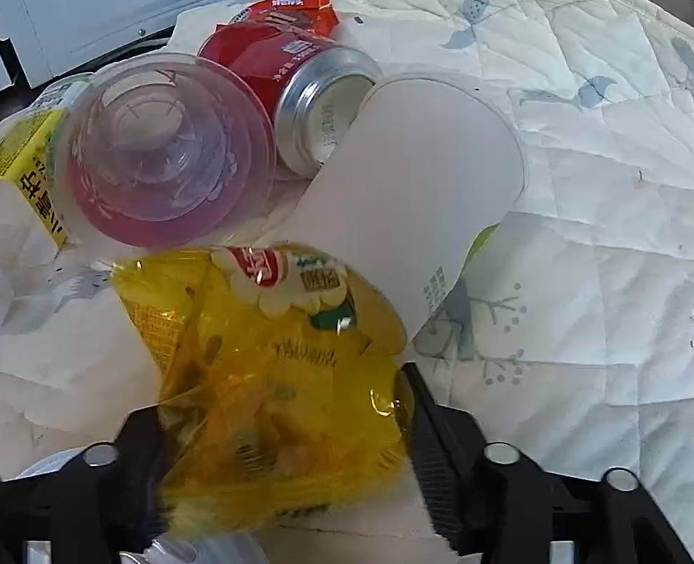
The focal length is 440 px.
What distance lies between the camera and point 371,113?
0.473 ft

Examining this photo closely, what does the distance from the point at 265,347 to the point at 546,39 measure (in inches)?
12.07

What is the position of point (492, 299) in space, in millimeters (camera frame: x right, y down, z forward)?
(57, 7, 163)

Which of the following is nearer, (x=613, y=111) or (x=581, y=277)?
(x=581, y=277)

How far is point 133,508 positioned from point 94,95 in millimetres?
140

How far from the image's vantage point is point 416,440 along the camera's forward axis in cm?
9.6

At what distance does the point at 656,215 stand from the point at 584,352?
11.2 cm

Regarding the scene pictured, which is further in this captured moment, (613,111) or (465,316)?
(613,111)

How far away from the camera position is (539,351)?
0.486ft

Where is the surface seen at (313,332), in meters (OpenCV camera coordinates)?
(-0.008, 0.012, 0.100)

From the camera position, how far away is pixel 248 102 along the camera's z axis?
15.6 centimetres

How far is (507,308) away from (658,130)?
201mm

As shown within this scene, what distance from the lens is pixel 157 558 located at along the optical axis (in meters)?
0.097

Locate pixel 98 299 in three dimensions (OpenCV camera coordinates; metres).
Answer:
(-0.107, 0.009, 0.166)

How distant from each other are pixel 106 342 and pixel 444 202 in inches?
5.34

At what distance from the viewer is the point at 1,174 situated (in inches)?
5.75

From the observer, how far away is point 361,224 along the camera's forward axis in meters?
0.119

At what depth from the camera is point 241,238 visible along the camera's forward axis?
18.8 cm

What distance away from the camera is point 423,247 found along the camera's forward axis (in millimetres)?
120

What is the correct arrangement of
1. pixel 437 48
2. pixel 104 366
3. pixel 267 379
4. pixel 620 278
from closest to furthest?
pixel 267 379
pixel 104 366
pixel 620 278
pixel 437 48

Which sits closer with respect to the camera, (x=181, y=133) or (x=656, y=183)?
(x=181, y=133)

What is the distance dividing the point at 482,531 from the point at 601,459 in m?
0.083

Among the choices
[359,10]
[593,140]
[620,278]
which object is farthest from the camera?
[359,10]
